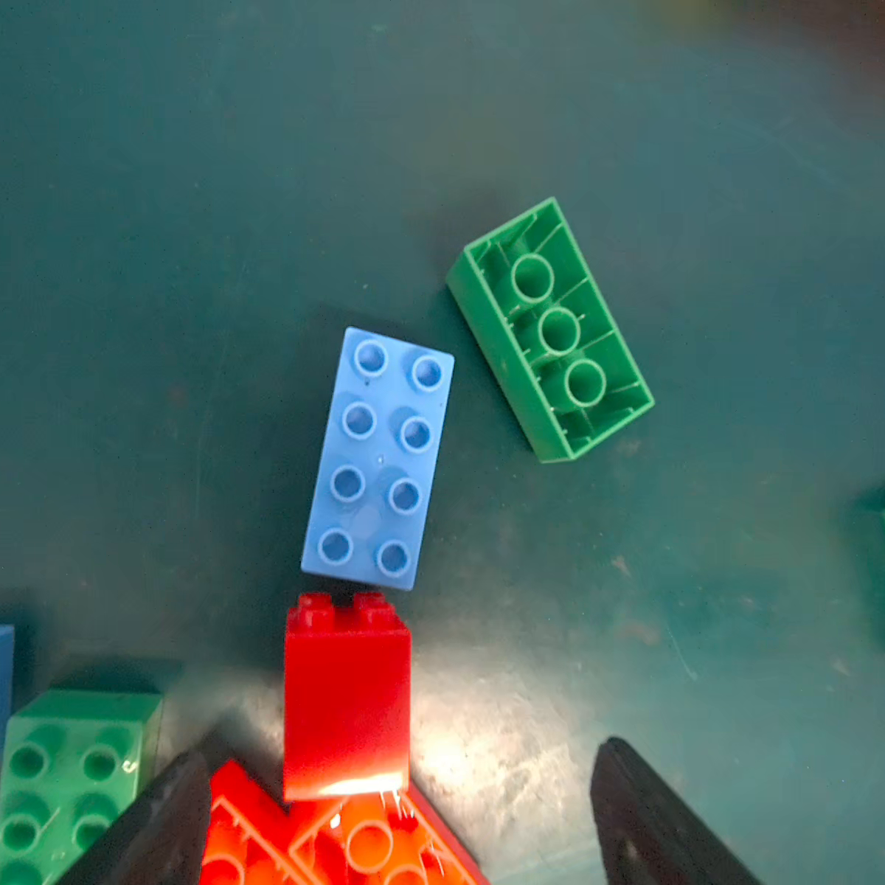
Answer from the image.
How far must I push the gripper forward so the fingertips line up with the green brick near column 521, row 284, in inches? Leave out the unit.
3.8
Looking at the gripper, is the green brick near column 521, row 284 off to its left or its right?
right
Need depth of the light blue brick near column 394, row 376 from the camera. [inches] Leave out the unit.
5.4
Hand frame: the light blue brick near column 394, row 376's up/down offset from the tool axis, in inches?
2.0 up
